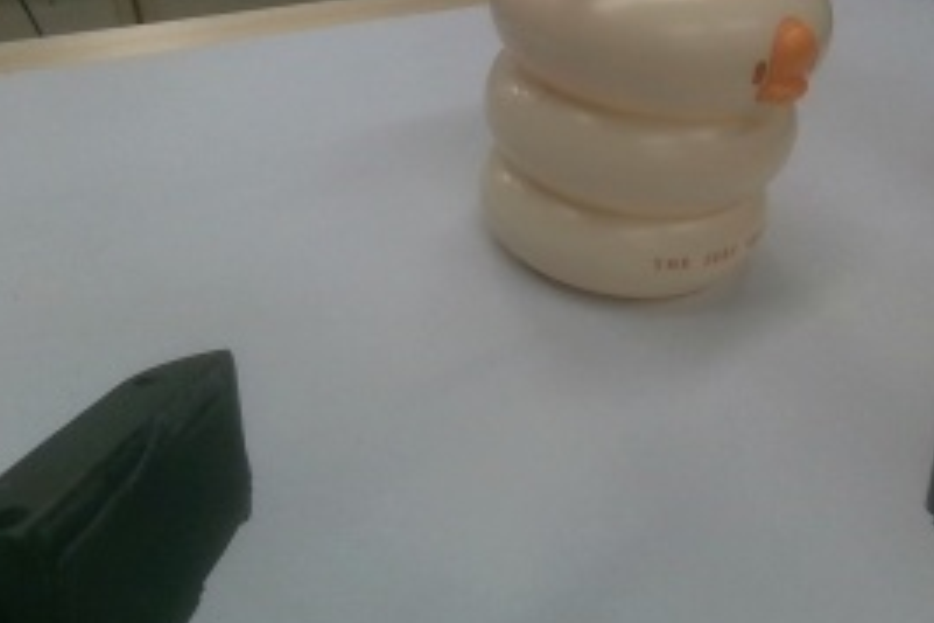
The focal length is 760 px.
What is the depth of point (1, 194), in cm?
27.3
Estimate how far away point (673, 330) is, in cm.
24.8
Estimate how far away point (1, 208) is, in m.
0.267
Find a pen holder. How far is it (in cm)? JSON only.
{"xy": [652, 71], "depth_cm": 20.1}
